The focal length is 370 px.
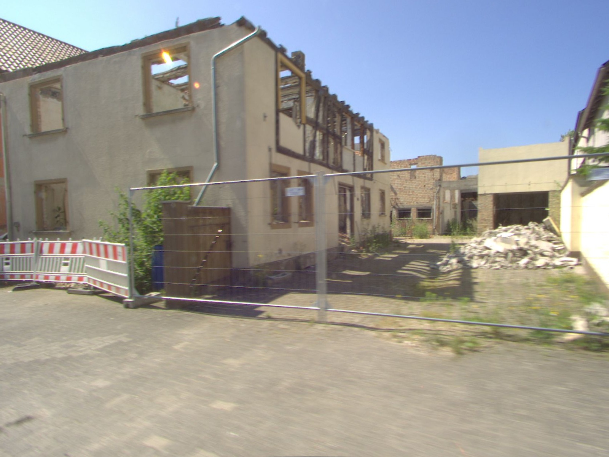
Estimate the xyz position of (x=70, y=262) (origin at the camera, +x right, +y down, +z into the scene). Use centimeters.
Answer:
(-617, 86, 991)

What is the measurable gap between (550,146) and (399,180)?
526 inches

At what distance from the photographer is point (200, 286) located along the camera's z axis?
693cm

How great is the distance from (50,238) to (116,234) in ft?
12.9

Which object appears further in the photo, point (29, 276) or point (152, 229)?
point (29, 276)

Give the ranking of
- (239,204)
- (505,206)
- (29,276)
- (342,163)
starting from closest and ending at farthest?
(239,204) → (29,276) → (342,163) → (505,206)

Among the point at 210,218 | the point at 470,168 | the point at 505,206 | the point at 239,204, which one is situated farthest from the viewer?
the point at 505,206

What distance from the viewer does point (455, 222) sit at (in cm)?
3112

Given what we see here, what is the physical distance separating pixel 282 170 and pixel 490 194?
14.8 m

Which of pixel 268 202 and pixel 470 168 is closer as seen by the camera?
pixel 470 168

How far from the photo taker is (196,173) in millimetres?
8180

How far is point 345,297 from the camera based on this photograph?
22.3 ft

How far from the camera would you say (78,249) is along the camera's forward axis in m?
8.61

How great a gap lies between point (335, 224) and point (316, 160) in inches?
90.9

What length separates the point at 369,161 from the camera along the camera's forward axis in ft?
55.6

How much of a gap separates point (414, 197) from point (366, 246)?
54.1ft

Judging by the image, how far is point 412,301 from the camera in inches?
263

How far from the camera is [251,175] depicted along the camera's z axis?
7.79 metres

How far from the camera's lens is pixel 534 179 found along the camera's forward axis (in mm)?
18523

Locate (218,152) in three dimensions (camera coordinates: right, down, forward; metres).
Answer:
(-1.80, -1.52, 7.86)

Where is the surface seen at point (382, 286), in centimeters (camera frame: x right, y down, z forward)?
(169, 120, 809)

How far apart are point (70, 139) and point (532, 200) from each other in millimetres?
26918
